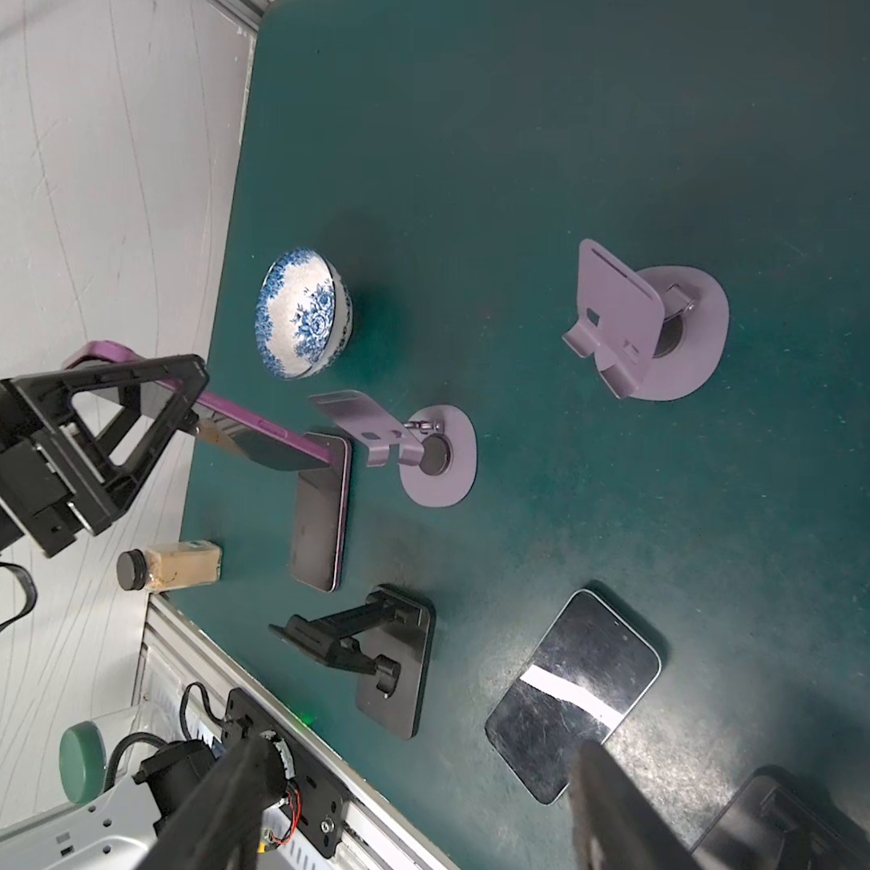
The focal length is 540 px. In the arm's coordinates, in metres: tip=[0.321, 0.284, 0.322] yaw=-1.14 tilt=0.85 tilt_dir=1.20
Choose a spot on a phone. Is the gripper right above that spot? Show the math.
Phone: pixel (593, 669)
Going straight down, the gripper lands at: (723, 600)
Offset right in the picture ≈ -0.080 m
Offset up in the picture ≈ -0.050 m
Picture right, in the arm's axes = (cos(yaw), sin(yaw)) = (cos(-1.14), sin(-1.14)) = (0.418, -0.909)
Picture up, in the arm's axes = (-sin(yaw), cos(yaw)) = (0.909, 0.418)
Move = offset right * picture right + offset up * picture up = -0.080 * (0.418, -0.909) + (-0.050) * (0.909, 0.418) = (-0.079, 0.052) m
Goal = tip + move = (0.321, 0.284) + (-0.079, 0.052) = (0.242, 0.336) m
Distance to move = sqrt((-0.079)^2 + 0.052^2) = 0.095 m
Lined up (within 0.02 m)? 0.095 >= 0.02, so no
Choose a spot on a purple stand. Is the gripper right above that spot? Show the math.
Purple stand: pixel (652, 328)
Going straight down, the gripper lands at: (723, 600)
Offset right in the picture ≈ -0.011 m
Offset up in the picture ≈ 0.139 m
Picture right, in the arm's axes = (cos(yaw), sin(yaw)) = (cos(-1.14), sin(-1.14)) = (0.418, -0.909)
Picture up, in the arm's axes = (-sin(yaw), cos(yaw)) = (0.909, 0.418)
Move = offset right * picture right + offset up * picture up = -0.011 * (0.418, -0.909) + 0.139 * (0.909, 0.418) = (0.122, 0.068) m
Goal = tip + move = (0.321, 0.284) + (0.122, 0.068) = (0.443, 0.352) m
Distance to move = sqrt(0.122^2 + 0.068^2) = 0.140 m
Lined up (within 0.02 m)? 0.140 >= 0.02, so no
